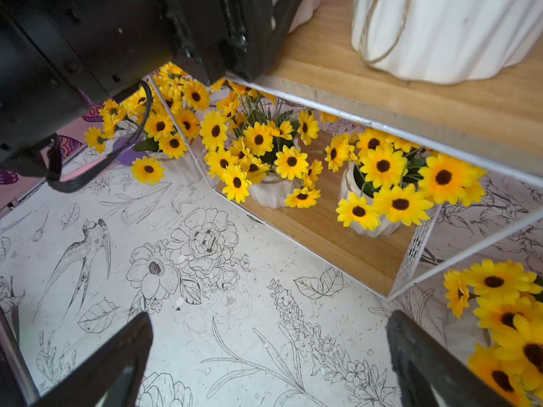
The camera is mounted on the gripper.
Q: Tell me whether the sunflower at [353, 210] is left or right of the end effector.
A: Right.
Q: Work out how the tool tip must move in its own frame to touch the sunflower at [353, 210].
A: 76 mm right, 26 mm down and 126 mm forward.
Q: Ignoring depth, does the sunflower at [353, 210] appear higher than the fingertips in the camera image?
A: Yes.
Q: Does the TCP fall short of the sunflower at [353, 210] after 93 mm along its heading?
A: Yes.
